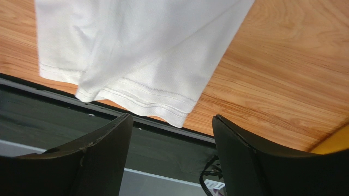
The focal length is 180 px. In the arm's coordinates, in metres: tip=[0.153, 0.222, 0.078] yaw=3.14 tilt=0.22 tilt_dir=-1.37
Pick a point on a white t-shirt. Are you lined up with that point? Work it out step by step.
White t-shirt: pixel (135, 53)
Going straight down, the gripper lands at: (174, 83)
Error right in the picture ~ -0.041 m
Error up in the picture ~ 0.029 m
Picture right, in the arm's axes = (cos(yaw), sin(yaw)) = (cos(3.14), sin(3.14)) = (-1.000, 0.002)
Picture up, in the arm's axes = (-sin(yaw), cos(yaw)) = (-0.002, -1.000)
Move = error right * picture right + error up * picture up = -0.041 * (-1.000, 0.002) + 0.029 * (-0.002, -1.000) = (0.041, -0.029) m
New position = tip + move = (0.153, 0.222) + (0.041, -0.029) = (0.194, 0.193) m
Length of the move = sqrt(0.041**2 + (-0.029)**2) = 0.050 m
Lined up (within 0.02 m)? 0.050 >= 0.02, so no
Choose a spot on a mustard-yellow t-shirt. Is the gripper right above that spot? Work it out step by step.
Mustard-yellow t-shirt: pixel (339, 143)
Going straight down, the gripper lands at: (174, 83)
Error right in the picture ~ 0.223 m
Error up in the picture ~ -0.094 m
Picture right, in the arm's axes = (cos(yaw), sin(yaw)) = (cos(3.14), sin(3.14)) = (-1.000, 0.002)
Picture up, in the arm's axes = (-sin(yaw), cos(yaw)) = (-0.002, -1.000)
Move = error right * picture right + error up * picture up = 0.223 * (-1.000, 0.002) + (-0.094) * (-0.002, -1.000) = (-0.223, 0.094) m
New position = tip + move = (0.153, 0.222) + (-0.223, 0.094) = (-0.070, 0.316) m
Length of the move = sqrt((-0.223)**2 + 0.094**2) = 0.242 m
Lined up (within 0.02 m)? 0.242 >= 0.02, so no
